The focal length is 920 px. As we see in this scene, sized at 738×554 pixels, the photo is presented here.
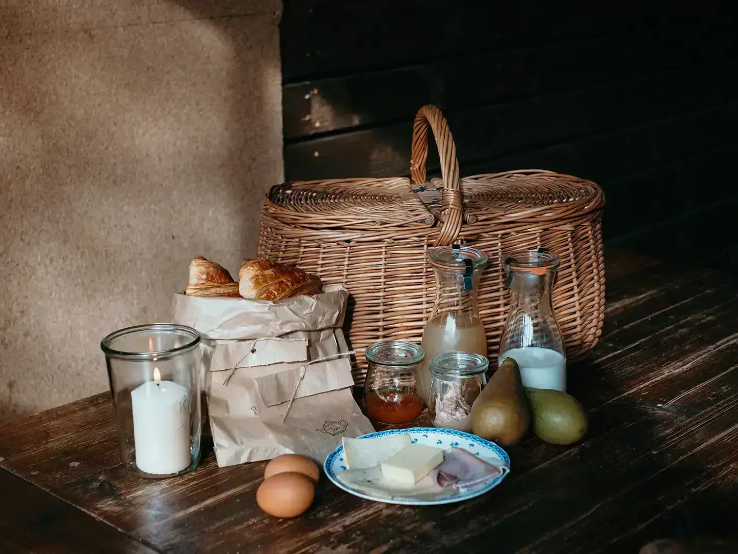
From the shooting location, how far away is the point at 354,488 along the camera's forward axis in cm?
106

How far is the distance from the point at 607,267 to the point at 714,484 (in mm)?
1036

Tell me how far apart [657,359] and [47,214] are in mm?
1191

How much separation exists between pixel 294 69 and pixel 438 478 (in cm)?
138

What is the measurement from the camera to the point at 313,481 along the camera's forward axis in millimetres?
1078

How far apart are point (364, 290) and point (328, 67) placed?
1.08 meters

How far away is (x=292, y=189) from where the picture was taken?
163 cm

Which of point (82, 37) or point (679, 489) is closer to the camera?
point (679, 489)

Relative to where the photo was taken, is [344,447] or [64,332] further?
[64,332]

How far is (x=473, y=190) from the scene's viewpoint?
5.26 feet

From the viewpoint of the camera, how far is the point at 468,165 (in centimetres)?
274

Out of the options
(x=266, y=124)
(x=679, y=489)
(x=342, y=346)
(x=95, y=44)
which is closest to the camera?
(x=679, y=489)

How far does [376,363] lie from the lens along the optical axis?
48.5 inches

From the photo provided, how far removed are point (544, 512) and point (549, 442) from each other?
19 cm

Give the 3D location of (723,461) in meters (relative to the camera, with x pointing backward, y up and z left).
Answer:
(-1.16, -0.23, -0.44)

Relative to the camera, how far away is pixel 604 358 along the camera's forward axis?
5.00ft

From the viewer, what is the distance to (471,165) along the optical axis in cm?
276

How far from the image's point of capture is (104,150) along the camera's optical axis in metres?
1.91

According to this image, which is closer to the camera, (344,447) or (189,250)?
(344,447)

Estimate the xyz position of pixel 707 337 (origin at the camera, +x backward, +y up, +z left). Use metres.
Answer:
(-1.62, -0.11, -0.59)

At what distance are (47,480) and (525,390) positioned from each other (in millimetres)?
619

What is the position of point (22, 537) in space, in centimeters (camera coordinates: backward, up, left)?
(-98, -28, 37)

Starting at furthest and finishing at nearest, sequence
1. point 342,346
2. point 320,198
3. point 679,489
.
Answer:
point 320,198
point 342,346
point 679,489
